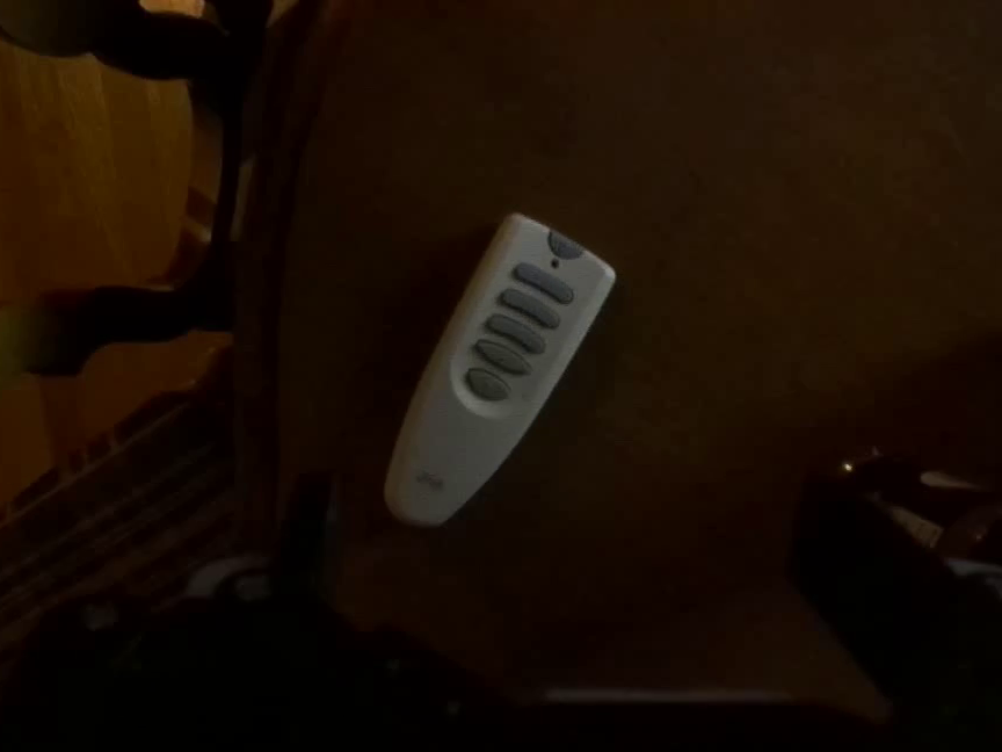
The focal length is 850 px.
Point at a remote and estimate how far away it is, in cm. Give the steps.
Location: (538, 286)
Endpoints: (407, 521), (566, 237)
Span in the image = sqrt((566 - 407)^2 + (521 - 237)^2) = 325 px
True span ≈ 13.0 cm
Distance from the camera = focal length * true span / span in the image = 850 * 13.0 / 325 = 34.0 cm
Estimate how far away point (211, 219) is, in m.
0.588
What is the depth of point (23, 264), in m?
1.081
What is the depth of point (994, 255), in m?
0.352
